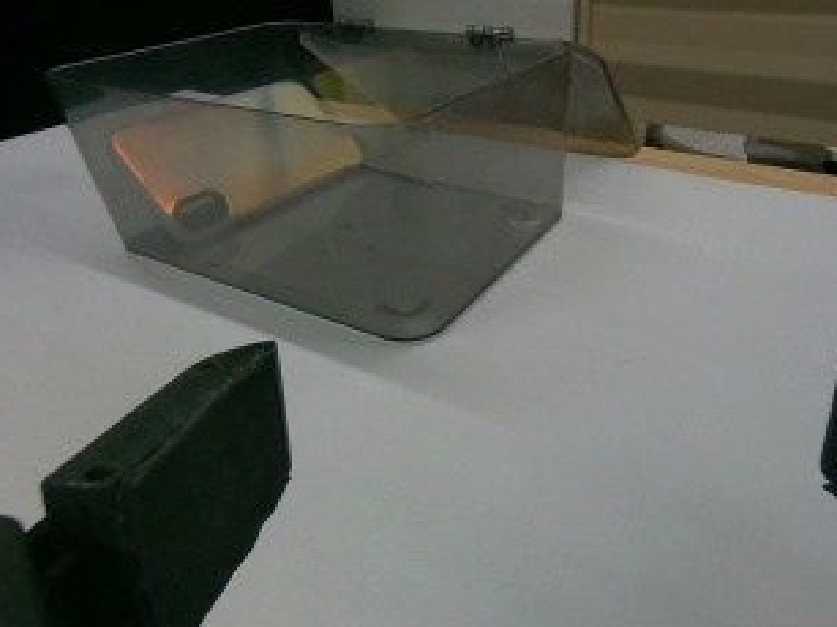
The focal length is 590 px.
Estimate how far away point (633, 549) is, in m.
0.181
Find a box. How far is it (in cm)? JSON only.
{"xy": [325, 159], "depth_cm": 22.5}
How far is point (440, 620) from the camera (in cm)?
16.5
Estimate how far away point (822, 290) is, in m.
0.294
